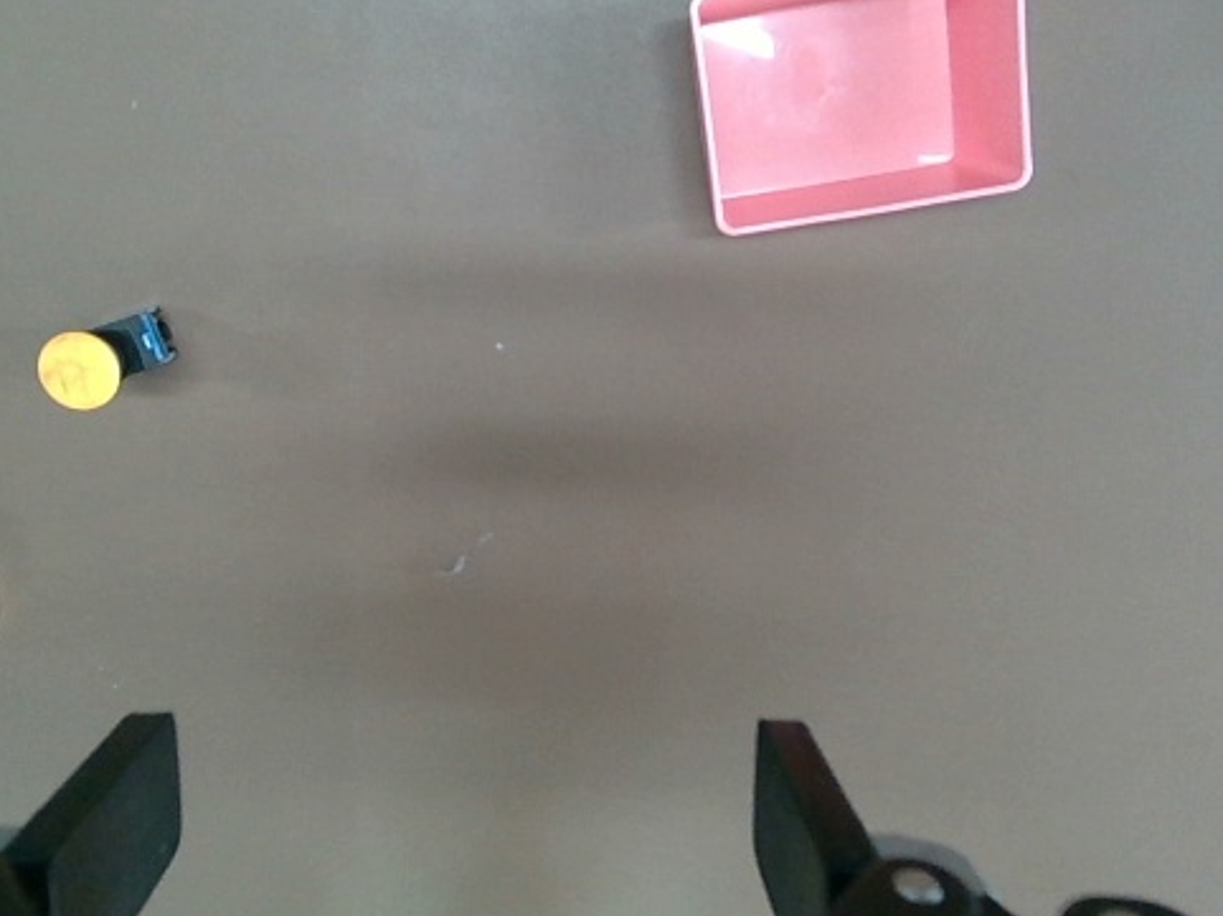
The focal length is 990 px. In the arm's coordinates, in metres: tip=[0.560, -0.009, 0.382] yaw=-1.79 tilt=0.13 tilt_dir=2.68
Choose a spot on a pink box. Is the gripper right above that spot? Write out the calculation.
Pink box: at (861, 201)
Where the gripper would land: (536, 326)
Offset right in the image: about 0.160 m
Offset up in the image: about 0.068 m
Image right, in the arm's axes = (cos(yaw), sin(yaw)) = (cos(-1.79), sin(-1.79)) = (-0.217, -0.976)
Image up, in the arm's axes = (-sin(yaw), cos(yaw)) = (0.976, -0.217)
Move = offset right * image right + offset up * image up = 0.160 * (-0.217, -0.976) + 0.068 * (0.976, -0.217) = (0.032, -0.171) m
Goal = tip + move = (0.560, -0.009) + (0.032, -0.171) = (0.592, -0.180) m
Distance to move = sqrt(0.032^2 + (-0.171)^2) = 0.174 m
Lined up (within 0.02 m)? 0.174 >= 0.02, so no
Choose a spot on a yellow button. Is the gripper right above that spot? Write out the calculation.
Yellow button: at (79, 366)
Where the gripper would land: (536, 326)
Offset right in the image: about -0.219 m
Offset up in the image: about -0.003 m
Image right, in the arm's axes = (cos(yaw), sin(yaw)) = (cos(-1.79), sin(-1.79)) = (-0.217, -0.976)
Image up, in the arm's axes = (-sin(yaw), cos(yaw)) = (0.976, -0.217)
Move = offset right * image right + offset up * image up = -0.219 * (-0.217, -0.976) + (-0.003) * (0.976, -0.217) = (0.045, 0.214) m
Goal = tip + move = (0.560, -0.009) + (0.045, 0.214) = (0.605, 0.205) m
Distance to move = sqrt(0.045^2 + 0.214^2) = 0.219 m
Lined up (within 0.02 m)? 0.219 >= 0.02, so no
